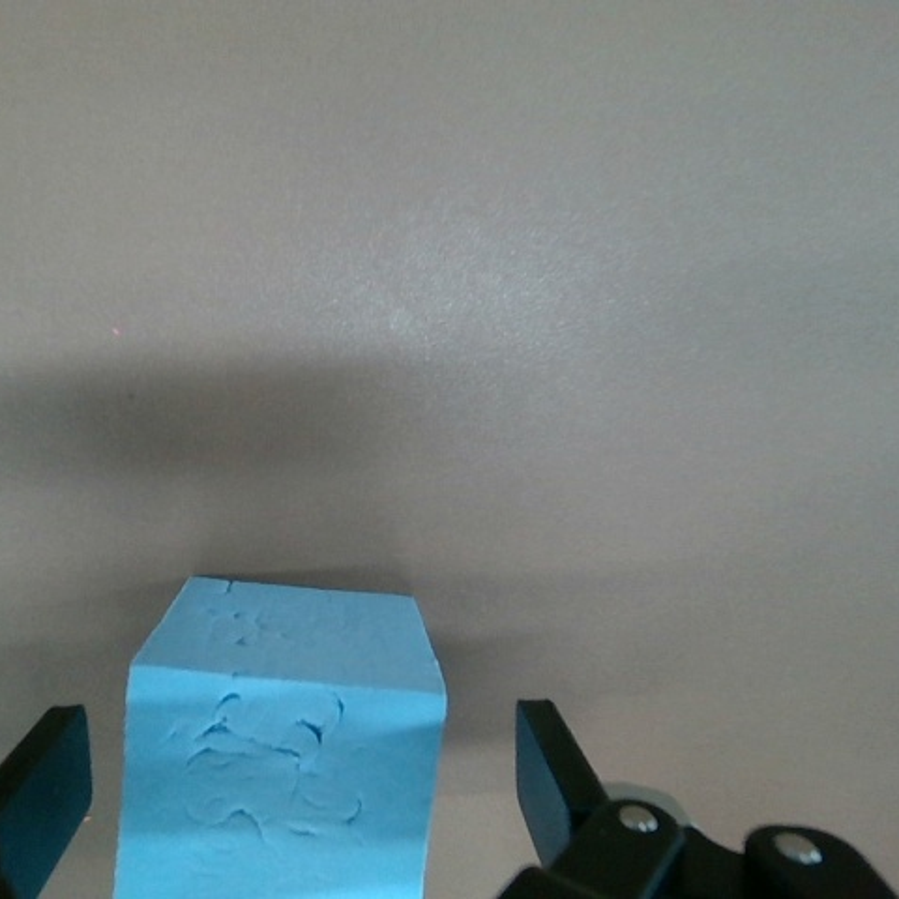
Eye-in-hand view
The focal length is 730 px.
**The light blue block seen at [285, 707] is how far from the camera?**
About 14 cm

